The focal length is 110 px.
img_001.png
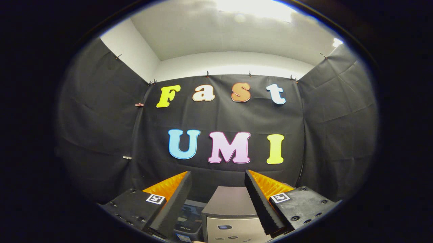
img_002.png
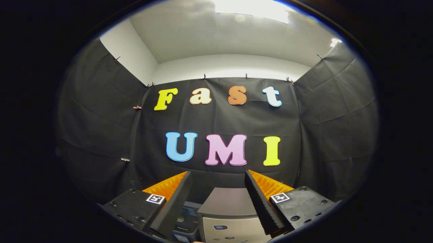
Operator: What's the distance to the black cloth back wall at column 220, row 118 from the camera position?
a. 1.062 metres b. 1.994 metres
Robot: a. 1.062 metres
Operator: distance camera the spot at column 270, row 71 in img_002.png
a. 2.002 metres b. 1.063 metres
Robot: a. 2.002 metres
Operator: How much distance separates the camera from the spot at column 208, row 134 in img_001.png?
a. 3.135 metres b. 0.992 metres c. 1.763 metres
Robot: b. 0.992 metres
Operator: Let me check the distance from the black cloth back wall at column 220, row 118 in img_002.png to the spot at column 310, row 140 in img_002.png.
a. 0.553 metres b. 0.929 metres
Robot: b. 0.929 metres
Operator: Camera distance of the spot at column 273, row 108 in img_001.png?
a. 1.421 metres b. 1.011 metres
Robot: b. 1.011 metres
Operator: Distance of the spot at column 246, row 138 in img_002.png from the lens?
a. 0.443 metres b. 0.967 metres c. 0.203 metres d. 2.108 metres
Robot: b. 0.967 metres
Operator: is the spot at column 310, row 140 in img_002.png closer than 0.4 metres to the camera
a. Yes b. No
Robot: b. No
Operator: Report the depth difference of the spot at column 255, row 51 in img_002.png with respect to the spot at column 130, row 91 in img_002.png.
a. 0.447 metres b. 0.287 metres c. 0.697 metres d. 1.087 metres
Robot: d. 1.087 metres
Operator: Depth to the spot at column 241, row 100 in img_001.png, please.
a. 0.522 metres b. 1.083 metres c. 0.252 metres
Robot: b. 1.083 metres
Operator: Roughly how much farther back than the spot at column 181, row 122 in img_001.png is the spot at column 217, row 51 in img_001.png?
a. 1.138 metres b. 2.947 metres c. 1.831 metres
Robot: a. 1.138 metres
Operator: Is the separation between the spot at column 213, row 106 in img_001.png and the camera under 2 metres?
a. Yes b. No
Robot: a. Yes
